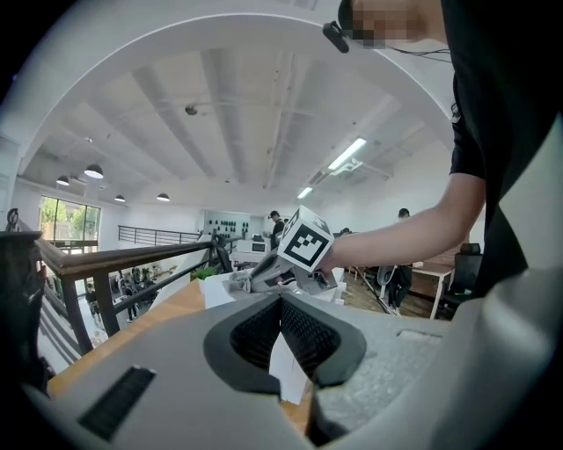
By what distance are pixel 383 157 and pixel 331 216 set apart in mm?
3125

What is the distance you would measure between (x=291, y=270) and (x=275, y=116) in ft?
10.541

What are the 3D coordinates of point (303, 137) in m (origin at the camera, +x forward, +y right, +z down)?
(2.888, 0.544, -2.199)

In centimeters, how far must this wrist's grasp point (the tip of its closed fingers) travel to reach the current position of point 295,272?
10.9

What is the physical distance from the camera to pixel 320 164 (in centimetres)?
394.0

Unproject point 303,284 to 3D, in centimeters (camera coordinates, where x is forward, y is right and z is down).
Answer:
(22.2, 3.7, 10.1)

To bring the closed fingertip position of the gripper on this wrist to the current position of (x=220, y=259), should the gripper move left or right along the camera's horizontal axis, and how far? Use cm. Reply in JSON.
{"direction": "left", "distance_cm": 74.0}

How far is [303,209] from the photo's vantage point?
222 millimetres

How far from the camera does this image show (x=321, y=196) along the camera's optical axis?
6296mm

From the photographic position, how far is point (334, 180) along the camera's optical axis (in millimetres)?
4545

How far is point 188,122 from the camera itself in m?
2.457

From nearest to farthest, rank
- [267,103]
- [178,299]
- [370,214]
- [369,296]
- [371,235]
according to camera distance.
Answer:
1. [371,235]
2. [178,299]
3. [267,103]
4. [369,296]
5. [370,214]

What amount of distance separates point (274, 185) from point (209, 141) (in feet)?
11.188

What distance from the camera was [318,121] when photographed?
232.5cm

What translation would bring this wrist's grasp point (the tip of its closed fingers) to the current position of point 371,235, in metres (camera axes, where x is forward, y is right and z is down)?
(0.110, 0.159, -0.036)

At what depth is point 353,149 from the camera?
7.388ft

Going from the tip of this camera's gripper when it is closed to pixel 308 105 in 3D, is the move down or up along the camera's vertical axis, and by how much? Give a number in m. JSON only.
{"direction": "up", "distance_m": 2.332}

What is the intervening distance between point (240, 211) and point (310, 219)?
6.050 meters

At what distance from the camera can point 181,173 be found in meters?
5.098

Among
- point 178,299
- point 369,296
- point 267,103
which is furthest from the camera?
point 369,296

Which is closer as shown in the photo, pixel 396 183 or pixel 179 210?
pixel 396 183

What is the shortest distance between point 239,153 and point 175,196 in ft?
13.658

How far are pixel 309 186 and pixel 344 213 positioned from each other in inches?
67.04

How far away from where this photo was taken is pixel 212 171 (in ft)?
16.849

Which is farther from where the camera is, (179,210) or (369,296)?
(179,210)

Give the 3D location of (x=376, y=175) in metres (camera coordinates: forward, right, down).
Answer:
(3.152, 2.649, -1.454)

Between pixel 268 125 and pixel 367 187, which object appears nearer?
pixel 268 125
